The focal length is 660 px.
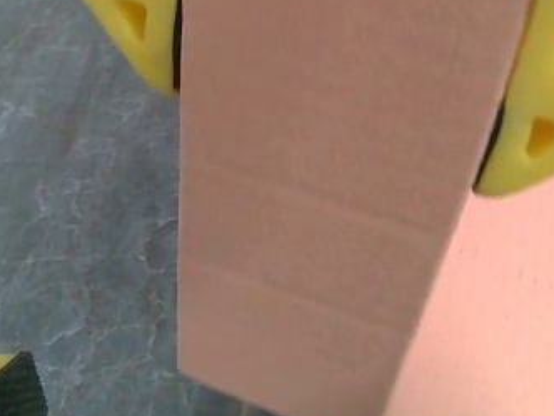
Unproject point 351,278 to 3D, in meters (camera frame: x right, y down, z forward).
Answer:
(0.011, 0.010, 0.098)

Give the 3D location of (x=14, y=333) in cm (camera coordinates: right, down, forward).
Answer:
(-8.6, 4.0, 22.3)

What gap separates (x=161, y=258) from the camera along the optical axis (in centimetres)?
24.1

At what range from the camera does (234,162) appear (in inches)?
3.62

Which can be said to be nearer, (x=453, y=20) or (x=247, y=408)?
(x=453, y=20)

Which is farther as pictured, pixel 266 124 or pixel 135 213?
pixel 135 213

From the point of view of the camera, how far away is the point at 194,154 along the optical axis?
0.093m

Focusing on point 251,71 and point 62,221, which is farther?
point 62,221

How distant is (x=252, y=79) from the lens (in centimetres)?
8.2

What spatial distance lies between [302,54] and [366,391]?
2.48 inches

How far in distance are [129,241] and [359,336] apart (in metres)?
0.153

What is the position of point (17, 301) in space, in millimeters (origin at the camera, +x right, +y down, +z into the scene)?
(-87, 31, 229)

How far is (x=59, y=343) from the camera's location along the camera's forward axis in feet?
0.729

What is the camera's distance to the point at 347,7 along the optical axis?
7.1 centimetres

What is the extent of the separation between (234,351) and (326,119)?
56mm

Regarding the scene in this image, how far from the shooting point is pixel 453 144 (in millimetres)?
78

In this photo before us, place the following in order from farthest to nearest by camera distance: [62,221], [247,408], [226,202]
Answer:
[62,221] → [247,408] → [226,202]

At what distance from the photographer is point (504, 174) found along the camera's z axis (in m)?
0.081

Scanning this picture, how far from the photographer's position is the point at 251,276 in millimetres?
106

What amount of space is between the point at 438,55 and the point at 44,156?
0.221 metres

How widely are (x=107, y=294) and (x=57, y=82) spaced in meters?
0.105

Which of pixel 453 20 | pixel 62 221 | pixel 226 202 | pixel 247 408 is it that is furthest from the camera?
pixel 62 221

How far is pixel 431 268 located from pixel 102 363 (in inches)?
6.11
